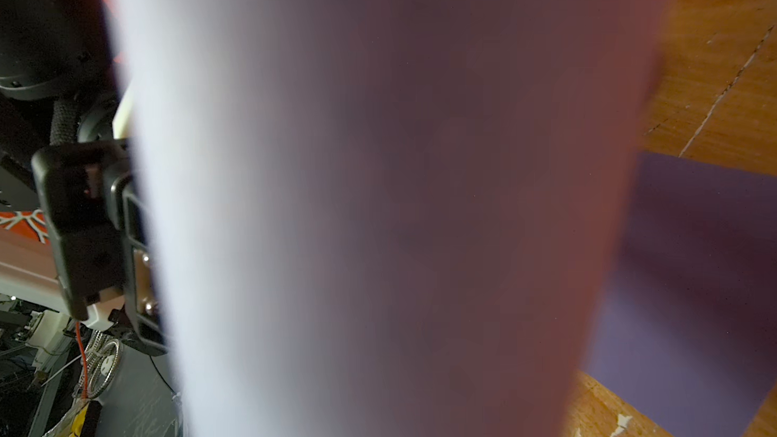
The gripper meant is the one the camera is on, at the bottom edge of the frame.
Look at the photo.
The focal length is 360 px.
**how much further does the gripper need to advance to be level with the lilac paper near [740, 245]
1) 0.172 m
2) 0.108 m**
2) 0.108 m

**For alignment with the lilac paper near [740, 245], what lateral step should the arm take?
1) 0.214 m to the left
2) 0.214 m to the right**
2) 0.214 m to the right

